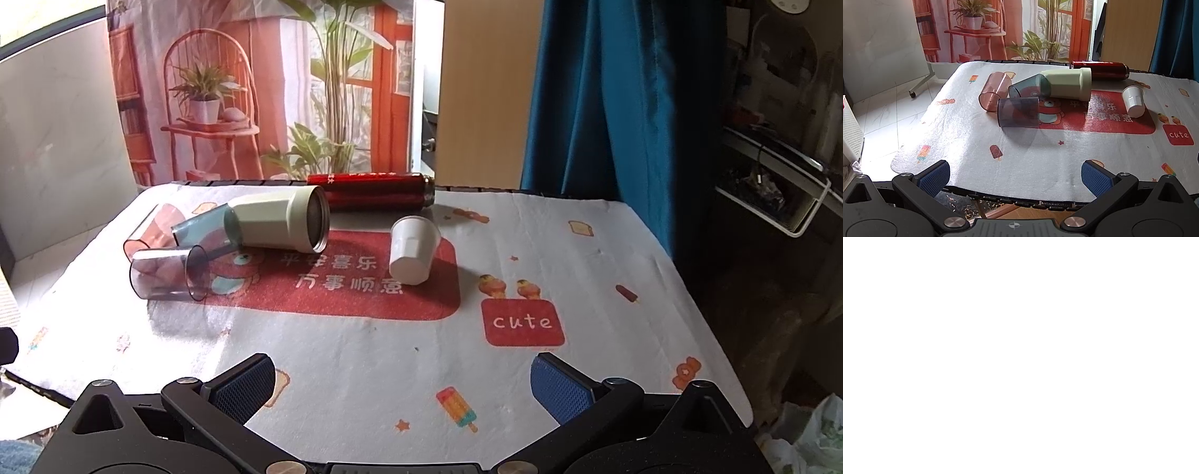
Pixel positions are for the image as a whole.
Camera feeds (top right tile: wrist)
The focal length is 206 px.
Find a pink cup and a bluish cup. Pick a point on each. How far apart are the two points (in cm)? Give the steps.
Pink cup: pixel (993, 91), depth ≈ 47.9 cm
Bluish cup: pixel (1030, 89), depth ≈ 49.4 cm
Difference across the image ≈ 9.0 cm
Depth difference = 49.4 − 47.9 = 1.5 cm
Distance = √(difference across the image² + depth difference²) = √(9.0² + 1.5²) = 9.1 cm
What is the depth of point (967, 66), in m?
0.719
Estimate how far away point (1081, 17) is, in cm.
91.6
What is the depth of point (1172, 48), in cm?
61.0
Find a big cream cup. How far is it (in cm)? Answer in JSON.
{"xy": [1068, 83], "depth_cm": 49.2}
